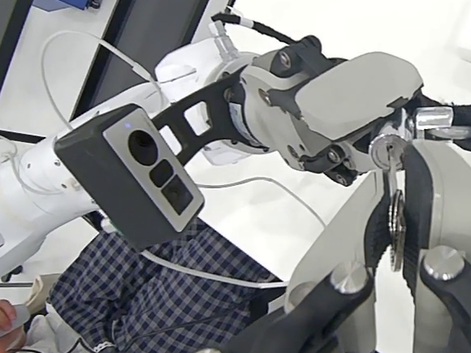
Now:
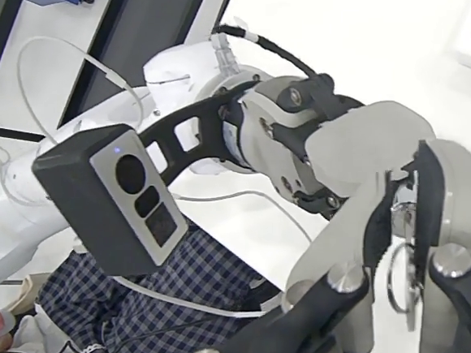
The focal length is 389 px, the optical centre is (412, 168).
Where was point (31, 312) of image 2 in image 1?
[42, 311]
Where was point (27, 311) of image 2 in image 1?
[38, 310]
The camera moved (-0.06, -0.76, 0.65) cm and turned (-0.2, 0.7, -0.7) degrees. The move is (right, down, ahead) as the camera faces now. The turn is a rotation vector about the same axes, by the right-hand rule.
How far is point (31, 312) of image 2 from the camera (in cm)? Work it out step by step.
In image 1: (42, 311)
Lens distortion: too large to triangulate
Depth ≈ 82.7 cm
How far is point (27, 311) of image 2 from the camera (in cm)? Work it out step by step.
In image 1: (38, 310)
Lens distortion: too large to triangulate
Depth ≈ 82.8 cm
